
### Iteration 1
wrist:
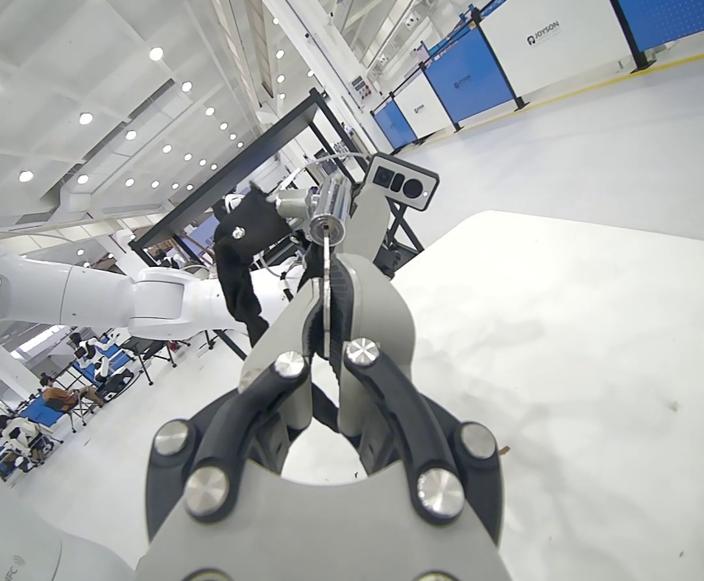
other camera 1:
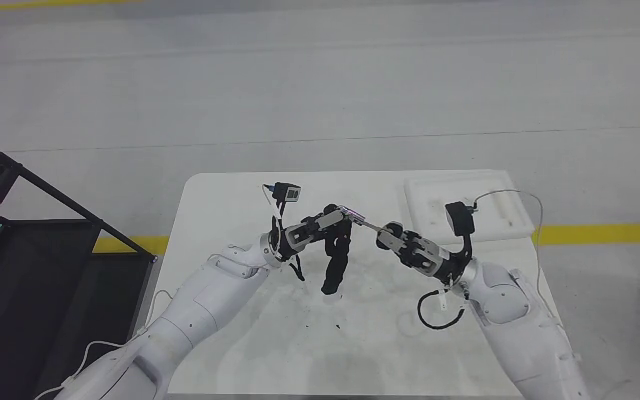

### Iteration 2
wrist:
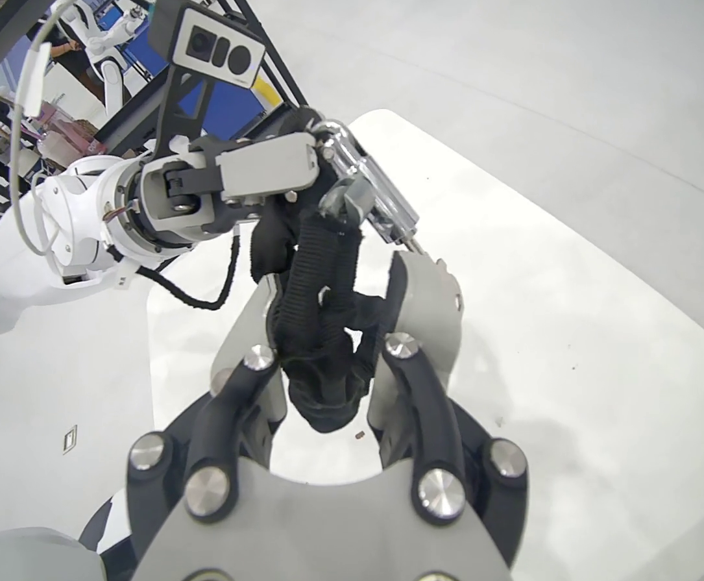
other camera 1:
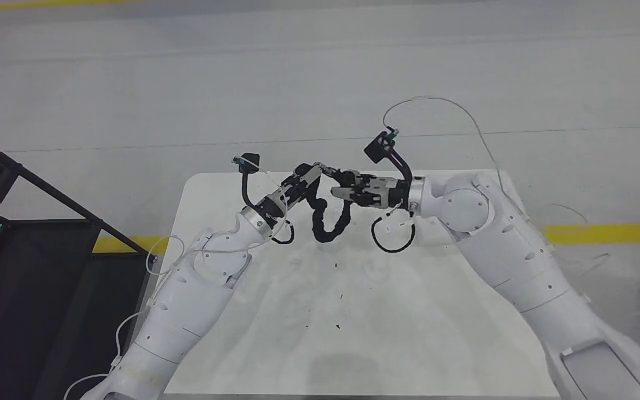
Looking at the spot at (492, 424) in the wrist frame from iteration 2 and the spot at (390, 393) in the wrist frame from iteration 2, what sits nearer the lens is the spot at (390, 393) in the wrist frame from iteration 2.
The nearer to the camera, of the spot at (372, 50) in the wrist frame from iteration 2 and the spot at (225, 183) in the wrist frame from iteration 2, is the spot at (225, 183) in the wrist frame from iteration 2.
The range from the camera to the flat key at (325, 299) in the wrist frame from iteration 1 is 0.1 metres.
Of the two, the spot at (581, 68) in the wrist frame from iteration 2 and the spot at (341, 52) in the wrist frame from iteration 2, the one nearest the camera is the spot at (581, 68) in the wrist frame from iteration 2.
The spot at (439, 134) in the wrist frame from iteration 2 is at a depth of 1.4 metres.
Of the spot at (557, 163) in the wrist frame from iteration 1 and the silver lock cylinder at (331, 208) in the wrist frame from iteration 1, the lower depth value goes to the silver lock cylinder at (331, 208) in the wrist frame from iteration 1.
